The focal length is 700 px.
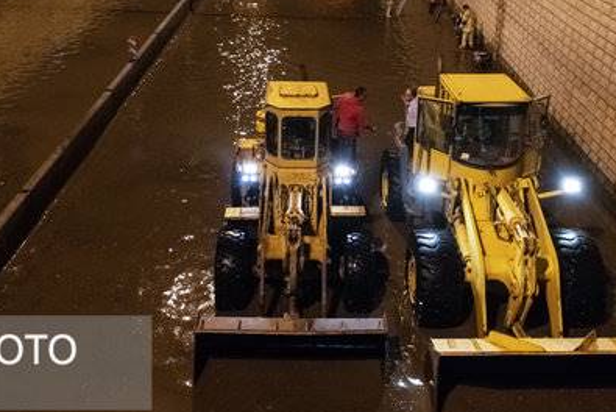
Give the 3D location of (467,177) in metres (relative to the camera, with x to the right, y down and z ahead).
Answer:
(1.90, -0.35, 8.54)

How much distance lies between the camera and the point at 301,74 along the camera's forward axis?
746 inches

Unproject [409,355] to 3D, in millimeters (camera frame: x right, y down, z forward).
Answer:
(1187, 1751, 8460)

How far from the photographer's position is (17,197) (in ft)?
36.2

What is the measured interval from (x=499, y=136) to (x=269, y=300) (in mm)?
3572

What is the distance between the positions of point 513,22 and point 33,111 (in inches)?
483

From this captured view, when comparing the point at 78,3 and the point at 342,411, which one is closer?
the point at 342,411

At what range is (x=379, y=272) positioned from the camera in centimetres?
924

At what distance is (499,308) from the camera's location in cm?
911

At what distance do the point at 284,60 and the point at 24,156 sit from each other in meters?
9.50

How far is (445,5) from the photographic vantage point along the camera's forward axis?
89.5 ft

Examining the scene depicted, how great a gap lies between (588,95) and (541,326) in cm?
576

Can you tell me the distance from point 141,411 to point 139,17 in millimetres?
19626

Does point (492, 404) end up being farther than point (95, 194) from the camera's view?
No

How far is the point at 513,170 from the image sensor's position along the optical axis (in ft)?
27.8

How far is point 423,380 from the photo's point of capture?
807 centimetres

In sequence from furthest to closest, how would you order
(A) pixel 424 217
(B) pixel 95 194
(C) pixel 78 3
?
(C) pixel 78 3, (B) pixel 95 194, (A) pixel 424 217

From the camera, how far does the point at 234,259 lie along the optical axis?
8.69m

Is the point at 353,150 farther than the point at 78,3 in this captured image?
No

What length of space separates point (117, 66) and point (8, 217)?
9.47 metres

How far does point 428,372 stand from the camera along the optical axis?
795 cm

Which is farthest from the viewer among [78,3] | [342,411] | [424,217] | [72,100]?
[78,3]

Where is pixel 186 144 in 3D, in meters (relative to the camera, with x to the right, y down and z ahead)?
(-2.55, -1.29, 14.51)
